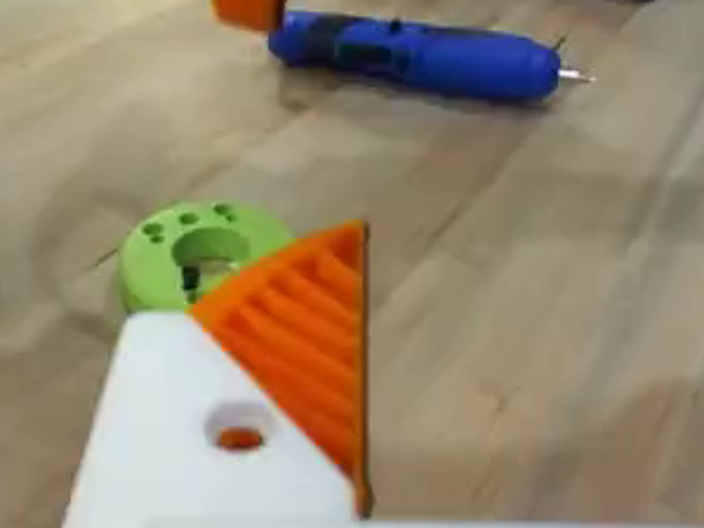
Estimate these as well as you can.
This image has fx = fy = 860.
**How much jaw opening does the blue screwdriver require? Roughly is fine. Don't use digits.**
Four centimetres.

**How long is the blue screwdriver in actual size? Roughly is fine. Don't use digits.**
Twenty-four centimetres.

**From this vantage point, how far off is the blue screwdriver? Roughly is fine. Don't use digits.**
Fifty-eight centimetres.

